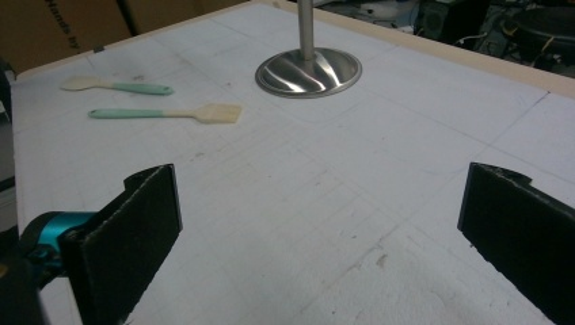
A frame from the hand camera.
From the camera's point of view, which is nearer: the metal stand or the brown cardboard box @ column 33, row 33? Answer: The metal stand.
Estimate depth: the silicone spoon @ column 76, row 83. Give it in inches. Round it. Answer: 18 in.
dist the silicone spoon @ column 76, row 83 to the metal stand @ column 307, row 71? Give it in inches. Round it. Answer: 14 in.
